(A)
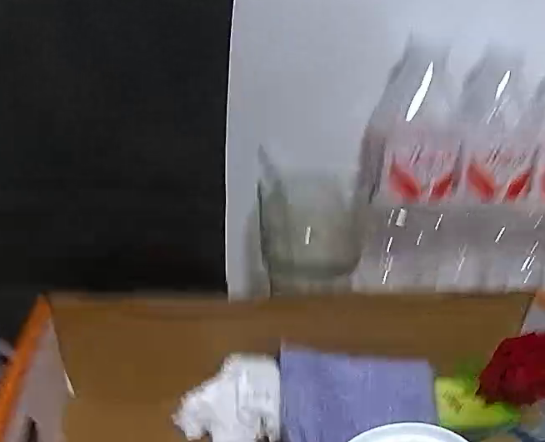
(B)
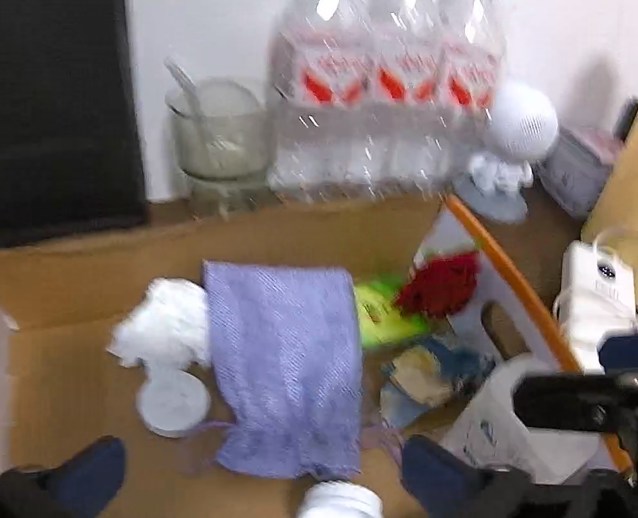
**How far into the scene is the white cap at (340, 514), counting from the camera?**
202 mm

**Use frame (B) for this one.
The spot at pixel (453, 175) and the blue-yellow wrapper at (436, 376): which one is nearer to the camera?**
the blue-yellow wrapper at (436, 376)

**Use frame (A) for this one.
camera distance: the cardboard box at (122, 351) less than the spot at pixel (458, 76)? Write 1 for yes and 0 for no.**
1

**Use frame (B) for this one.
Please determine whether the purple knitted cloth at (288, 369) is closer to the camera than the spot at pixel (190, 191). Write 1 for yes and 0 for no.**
1

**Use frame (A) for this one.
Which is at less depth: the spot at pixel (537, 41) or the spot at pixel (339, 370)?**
the spot at pixel (339, 370)

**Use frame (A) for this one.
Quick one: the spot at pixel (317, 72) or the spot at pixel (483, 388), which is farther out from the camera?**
the spot at pixel (317, 72)

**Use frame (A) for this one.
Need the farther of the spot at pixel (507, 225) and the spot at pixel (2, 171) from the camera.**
the spot at pixel (507, 225)

